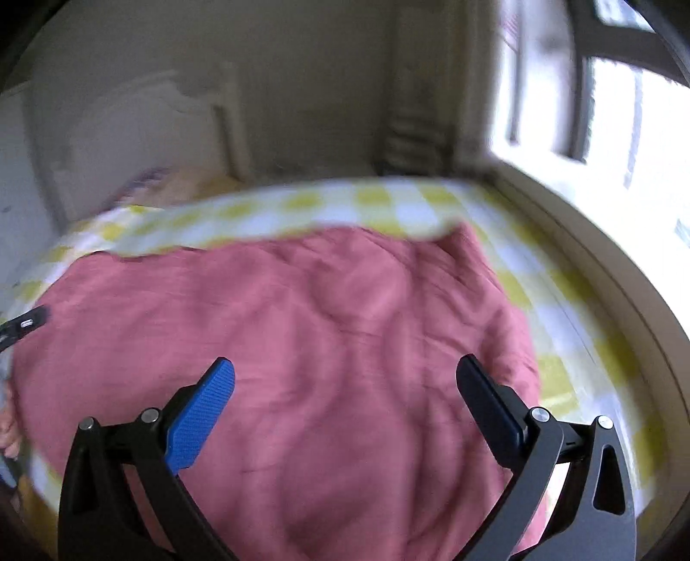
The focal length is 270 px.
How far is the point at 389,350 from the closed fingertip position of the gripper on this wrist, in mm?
54

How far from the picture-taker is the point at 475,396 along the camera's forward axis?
8.8 cm

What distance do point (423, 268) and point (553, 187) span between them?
1.004 ft

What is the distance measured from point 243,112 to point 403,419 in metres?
1.213

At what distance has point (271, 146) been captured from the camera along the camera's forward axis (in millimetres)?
1018

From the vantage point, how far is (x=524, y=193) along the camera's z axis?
366mm

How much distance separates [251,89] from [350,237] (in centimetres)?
106.3

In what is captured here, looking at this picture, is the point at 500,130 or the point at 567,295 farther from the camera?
the point at 500,130

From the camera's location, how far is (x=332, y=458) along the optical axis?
0.419 feet

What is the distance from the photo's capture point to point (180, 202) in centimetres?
86.0

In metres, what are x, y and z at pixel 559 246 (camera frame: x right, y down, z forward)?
(0.310, -0.059, 0.296)

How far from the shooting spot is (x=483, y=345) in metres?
0.160

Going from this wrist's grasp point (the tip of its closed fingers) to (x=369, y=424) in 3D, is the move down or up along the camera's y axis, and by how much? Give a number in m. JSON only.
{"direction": "down", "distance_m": 0.044}

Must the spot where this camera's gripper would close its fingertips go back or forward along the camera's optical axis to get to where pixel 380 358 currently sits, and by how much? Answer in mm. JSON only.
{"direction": "forward", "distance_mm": 44}

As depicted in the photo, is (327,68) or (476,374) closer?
(476,374)

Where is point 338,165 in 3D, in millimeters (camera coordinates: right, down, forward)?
(-41, -512, 1037)

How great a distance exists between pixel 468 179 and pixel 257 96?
934 millimetres

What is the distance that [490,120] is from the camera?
38.3 centimetres

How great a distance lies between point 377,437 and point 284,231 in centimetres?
29.6

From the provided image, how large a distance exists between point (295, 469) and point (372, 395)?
67mm

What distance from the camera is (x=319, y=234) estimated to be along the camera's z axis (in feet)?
0.828

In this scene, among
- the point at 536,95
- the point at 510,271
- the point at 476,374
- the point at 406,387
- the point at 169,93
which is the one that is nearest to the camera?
the point at 476,374

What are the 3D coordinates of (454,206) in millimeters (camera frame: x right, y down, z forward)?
(170, -128, 390)

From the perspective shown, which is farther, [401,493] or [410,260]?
[410,260]

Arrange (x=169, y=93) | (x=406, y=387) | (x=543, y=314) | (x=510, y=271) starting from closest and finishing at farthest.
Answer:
(x=406, y=387)
(x=543, y=314)
(x=510, y=271)
(x=169, y=93)

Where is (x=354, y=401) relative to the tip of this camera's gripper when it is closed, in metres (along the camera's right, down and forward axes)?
(0.003, 0.034, 0.025)

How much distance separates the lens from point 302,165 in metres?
1.083
